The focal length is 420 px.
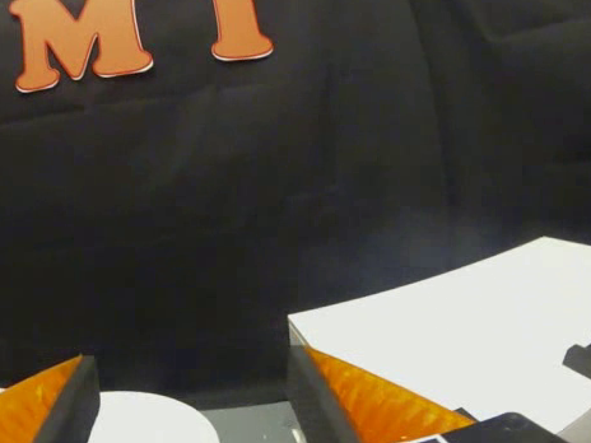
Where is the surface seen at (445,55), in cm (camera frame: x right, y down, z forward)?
(40.6, -46.1, 94.0)

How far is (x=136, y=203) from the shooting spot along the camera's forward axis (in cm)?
85.0

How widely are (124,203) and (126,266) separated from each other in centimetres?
17.2

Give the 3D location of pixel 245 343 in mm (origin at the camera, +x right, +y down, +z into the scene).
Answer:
(-113, 351, 1005)

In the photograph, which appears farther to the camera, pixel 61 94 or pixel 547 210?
pixel 547 210

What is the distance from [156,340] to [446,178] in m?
0.86

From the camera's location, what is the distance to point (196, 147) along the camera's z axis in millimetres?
851

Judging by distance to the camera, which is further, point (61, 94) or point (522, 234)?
point (522, 234)

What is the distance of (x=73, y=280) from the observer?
2.847 ft

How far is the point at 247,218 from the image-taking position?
0.92m

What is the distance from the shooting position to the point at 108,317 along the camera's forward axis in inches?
35.95

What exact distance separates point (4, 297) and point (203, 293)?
19.99 inches

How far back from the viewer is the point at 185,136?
84.1cm

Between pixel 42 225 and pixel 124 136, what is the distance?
0.30m

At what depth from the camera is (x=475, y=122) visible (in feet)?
3.24

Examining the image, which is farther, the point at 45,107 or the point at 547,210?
the point at 547,210

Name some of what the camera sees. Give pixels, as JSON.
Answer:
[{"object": "white table", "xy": [482, 329]}]

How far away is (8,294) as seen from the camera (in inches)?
33.06
